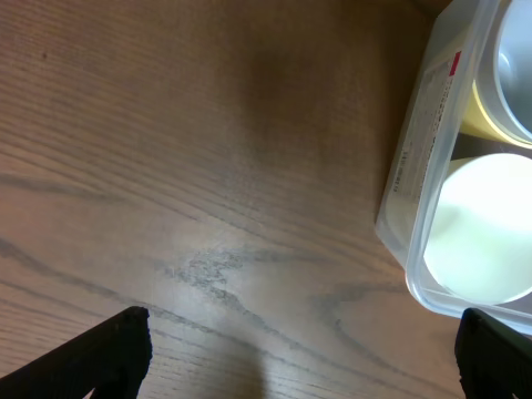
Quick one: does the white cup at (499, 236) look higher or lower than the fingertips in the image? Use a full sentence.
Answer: The white cup at (499, 236) is higher in the image.
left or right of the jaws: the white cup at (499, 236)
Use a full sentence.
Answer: To line up with the white cup at (499, 236), the gripper must shift right.
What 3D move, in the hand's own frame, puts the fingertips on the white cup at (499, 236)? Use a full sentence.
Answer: The fingertips will meet the white cup at (499, 236) after a gripper-frame move of 0.112 m right, 0.033 m down and 0.099 m forward.
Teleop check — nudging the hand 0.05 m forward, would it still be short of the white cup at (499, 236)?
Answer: yep
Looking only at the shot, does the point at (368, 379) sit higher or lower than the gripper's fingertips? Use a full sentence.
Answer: The point at (368, 379) is lower in the shot.
